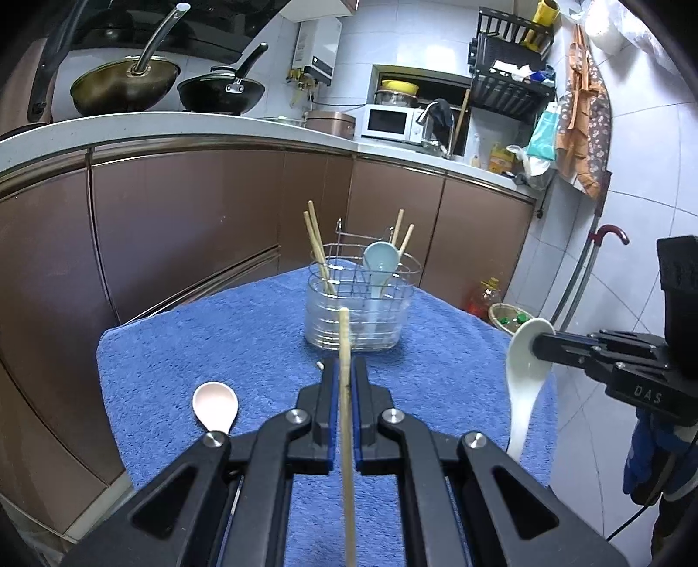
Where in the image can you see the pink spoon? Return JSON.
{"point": [216, 406]}

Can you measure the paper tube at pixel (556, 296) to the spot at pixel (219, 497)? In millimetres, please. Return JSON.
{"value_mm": null}

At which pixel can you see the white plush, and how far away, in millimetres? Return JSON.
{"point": null, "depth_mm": null}

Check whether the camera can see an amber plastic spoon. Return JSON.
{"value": false}

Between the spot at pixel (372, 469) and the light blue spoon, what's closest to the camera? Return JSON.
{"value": "spot at pixel (372, 469)"}

